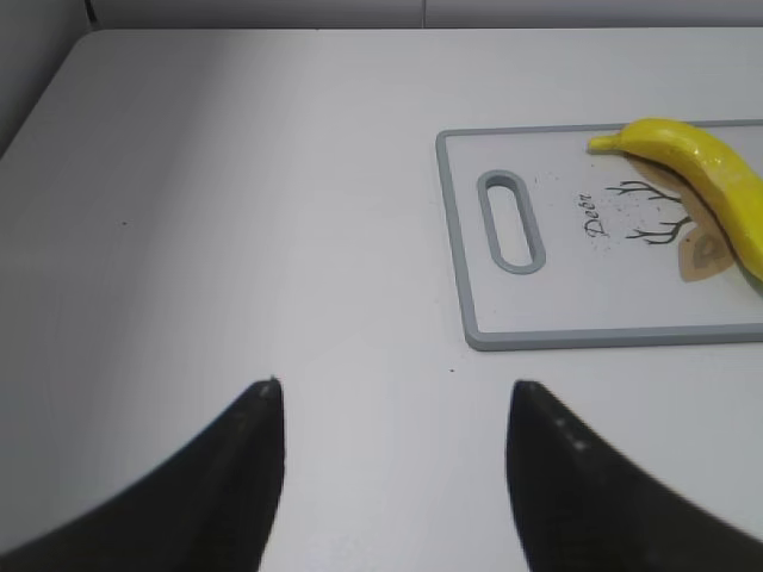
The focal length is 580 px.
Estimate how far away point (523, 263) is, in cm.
43.5
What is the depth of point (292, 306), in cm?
41.6
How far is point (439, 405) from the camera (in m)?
0.368
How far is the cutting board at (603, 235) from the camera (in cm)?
44.1
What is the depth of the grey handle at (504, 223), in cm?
47.6
